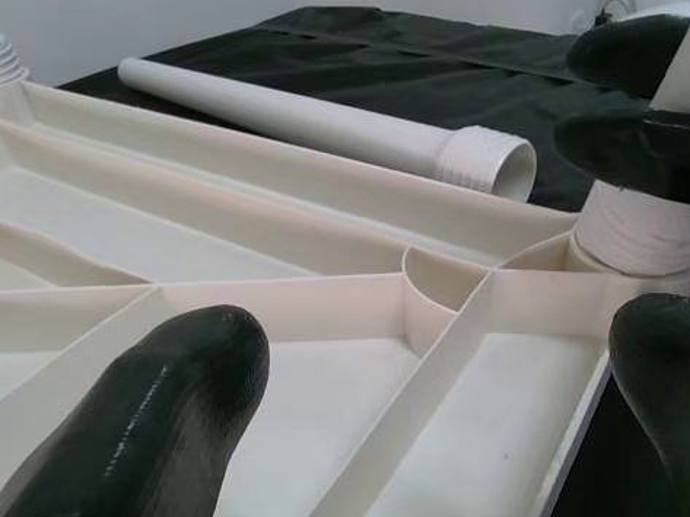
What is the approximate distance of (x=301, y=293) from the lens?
21.5 cm

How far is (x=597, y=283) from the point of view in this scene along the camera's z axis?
20.0 centimetres

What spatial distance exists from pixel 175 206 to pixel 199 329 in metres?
0.215

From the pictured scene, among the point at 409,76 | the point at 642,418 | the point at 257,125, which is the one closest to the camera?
the point at 642,418

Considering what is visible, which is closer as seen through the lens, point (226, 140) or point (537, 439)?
point (537, 439)

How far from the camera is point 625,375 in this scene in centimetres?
9.3

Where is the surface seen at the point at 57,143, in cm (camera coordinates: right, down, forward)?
(-15.5, -6.2, 32.8)

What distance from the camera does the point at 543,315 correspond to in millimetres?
208

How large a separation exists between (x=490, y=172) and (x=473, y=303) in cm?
9.2

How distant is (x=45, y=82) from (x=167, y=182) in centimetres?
24.1

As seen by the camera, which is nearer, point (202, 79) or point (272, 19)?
point (202, 79)

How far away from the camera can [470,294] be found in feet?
0.713

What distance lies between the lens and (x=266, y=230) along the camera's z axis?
264mm

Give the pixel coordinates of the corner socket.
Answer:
[667,284]

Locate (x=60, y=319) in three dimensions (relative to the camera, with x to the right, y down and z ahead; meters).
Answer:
(-0.102, 0.022, 0.214)

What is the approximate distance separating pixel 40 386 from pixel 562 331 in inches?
6.81

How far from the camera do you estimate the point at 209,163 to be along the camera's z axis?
1.074 feet

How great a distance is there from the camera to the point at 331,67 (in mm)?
513
